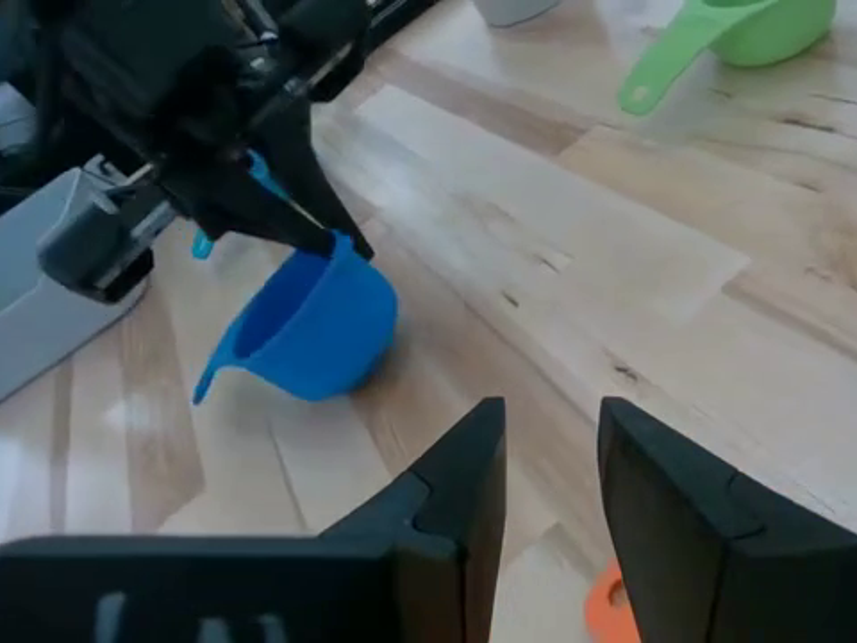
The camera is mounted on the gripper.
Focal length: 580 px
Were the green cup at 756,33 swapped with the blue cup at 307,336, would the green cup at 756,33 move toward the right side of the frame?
no
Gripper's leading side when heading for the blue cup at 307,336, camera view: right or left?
left
